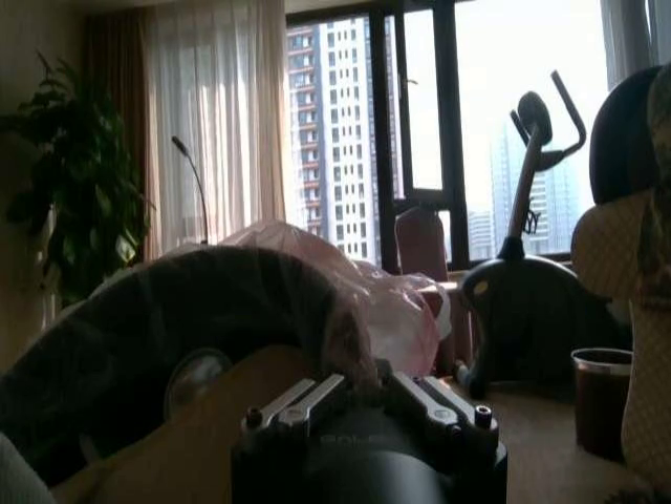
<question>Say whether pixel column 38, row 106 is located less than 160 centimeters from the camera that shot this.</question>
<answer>no</answer>
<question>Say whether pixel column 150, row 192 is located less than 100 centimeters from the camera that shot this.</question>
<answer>no</answer>
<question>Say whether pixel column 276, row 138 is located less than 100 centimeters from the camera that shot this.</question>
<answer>no</answer>
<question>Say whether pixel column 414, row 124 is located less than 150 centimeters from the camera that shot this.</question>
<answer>no</answer>
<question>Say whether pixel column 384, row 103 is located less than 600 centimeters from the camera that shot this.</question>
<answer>yes</answer>
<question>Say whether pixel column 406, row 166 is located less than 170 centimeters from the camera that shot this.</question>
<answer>no</answer>
